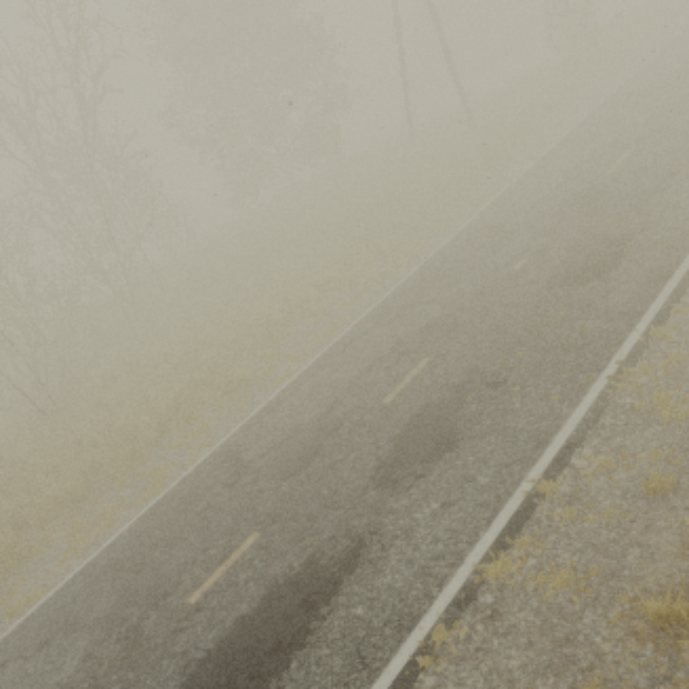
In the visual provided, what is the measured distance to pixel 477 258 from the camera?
17.3 meters

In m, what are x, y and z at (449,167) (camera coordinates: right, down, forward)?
(4.11, -6.70, 28.81)

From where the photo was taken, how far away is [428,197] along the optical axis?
2585cm

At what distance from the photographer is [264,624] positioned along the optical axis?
8283mm

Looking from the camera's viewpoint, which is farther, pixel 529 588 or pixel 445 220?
pixel 445 220

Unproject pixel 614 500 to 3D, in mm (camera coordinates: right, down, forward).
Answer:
(3354, 1975, 8321)

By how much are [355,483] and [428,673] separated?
12.7ft

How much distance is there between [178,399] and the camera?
57.8 feet

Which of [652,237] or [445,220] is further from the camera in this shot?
[445,220]

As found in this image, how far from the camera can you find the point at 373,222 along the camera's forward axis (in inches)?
1017

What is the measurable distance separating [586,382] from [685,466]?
2478mm

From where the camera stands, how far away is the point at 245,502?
11255 millimetres

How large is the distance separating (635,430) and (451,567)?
335 centimetres

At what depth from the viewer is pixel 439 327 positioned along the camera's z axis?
1449 centimetres

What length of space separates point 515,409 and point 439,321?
4.44 metres

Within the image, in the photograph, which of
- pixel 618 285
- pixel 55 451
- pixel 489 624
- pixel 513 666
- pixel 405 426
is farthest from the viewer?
pixel 55 451

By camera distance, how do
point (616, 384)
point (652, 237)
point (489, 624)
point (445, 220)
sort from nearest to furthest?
point (489, 624) → point (616, 384) → point (652, 237) → point (445, 220)

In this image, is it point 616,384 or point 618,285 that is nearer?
point 616,384

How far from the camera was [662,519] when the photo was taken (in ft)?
25.4

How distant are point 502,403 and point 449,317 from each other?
162 inches

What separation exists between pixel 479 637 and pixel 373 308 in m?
11.1
